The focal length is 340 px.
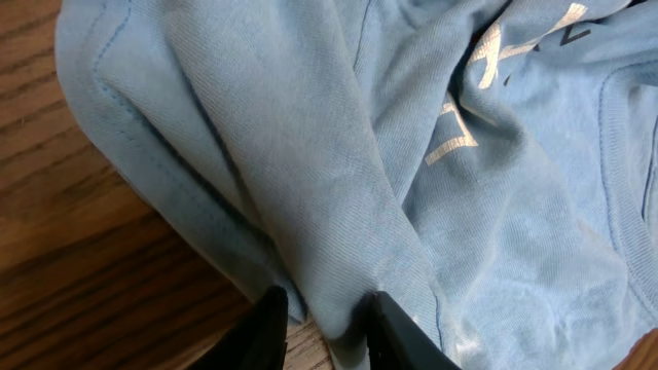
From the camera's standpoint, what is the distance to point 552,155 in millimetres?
151

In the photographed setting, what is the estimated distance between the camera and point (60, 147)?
90 millimetres

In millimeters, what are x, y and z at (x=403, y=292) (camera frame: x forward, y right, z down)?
(100, 22, 32)

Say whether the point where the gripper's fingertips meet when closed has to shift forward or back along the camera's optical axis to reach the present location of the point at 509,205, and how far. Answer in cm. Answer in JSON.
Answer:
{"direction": "forward", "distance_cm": 2.3}

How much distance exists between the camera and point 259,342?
64 mm

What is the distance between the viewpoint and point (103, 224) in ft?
0.305

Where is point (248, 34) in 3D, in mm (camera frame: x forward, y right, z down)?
(90, -22, -41)

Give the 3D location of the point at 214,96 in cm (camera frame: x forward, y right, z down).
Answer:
(8.7, -3.0, -2.4)

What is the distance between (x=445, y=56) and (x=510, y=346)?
0.398 feet

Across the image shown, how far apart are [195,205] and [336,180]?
0.043 meters

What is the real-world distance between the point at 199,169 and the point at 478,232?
0.299 feet

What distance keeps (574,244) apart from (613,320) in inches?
2.39

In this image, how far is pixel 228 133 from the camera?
0.088 meters

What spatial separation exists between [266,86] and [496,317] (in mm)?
127

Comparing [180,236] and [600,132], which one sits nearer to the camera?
[180,236]

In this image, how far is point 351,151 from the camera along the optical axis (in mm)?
93

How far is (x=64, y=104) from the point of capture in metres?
0.090

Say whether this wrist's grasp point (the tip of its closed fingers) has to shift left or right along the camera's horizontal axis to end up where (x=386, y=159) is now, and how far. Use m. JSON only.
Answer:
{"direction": "right", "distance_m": 0.019}

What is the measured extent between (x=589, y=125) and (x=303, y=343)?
0.539 ft

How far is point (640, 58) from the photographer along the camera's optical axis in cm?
14.8

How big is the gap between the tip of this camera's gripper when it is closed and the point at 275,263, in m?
0.021

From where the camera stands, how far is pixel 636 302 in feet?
0.555

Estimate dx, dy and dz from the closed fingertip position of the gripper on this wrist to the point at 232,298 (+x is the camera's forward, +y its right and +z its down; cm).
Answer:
(1.0, -3.0, 0.2)

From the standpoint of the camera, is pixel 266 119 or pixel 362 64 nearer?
pixel 266 119

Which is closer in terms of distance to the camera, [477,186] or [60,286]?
[60,286]
